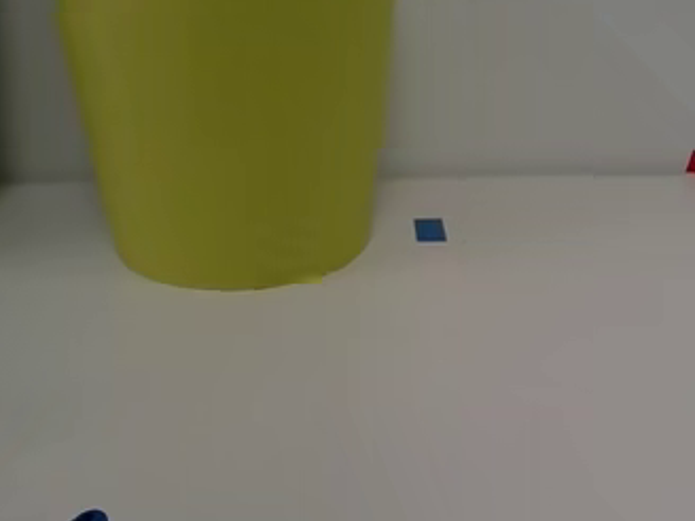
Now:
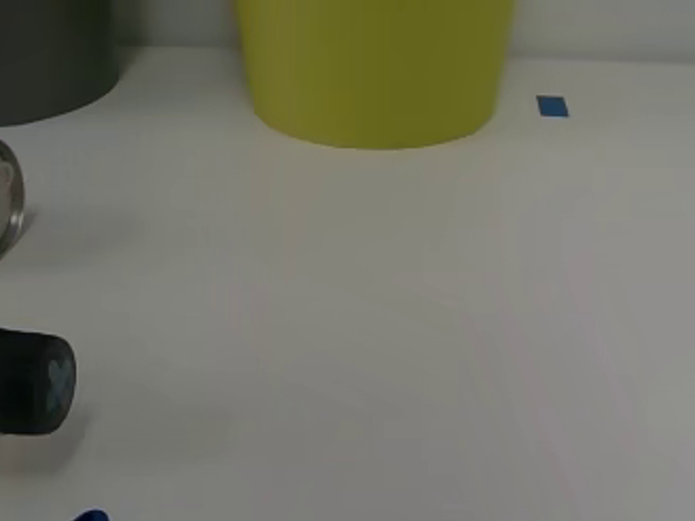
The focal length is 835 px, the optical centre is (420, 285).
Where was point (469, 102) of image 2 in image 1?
[341, 236]
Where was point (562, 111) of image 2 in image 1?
[440, 235]
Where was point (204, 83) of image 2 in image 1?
[67, 223]
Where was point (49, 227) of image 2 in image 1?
out of view
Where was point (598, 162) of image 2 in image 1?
[477, 291]
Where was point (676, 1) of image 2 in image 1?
[552, 115]
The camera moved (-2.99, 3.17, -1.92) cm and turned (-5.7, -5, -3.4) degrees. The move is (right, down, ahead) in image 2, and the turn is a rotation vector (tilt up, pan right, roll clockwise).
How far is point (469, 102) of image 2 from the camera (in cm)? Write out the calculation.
Same point in image 1: (341, 236)
Lens distortion: small
Without the rotation = (341, 236) rotated by (5.7, 5, 3.4) degrees = (419, 150)
Disparity in x = 419 − 469 = -50 px
Pixels from centre = 419 − 420 = -1 px
Depth = (focal length × move right − pixels from centre × move ahead) / disparity = (835 × (-2.99) − (-1) × (-1.92)) / (-50) = (-2496.65 − 1.92) / (-50) = -2498.57 / (-50) = 50.0 cm
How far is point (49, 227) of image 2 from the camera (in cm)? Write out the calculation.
Same point in image 1: out of view, so can't triangulate
Estimated depth ≈ 39.2 cm
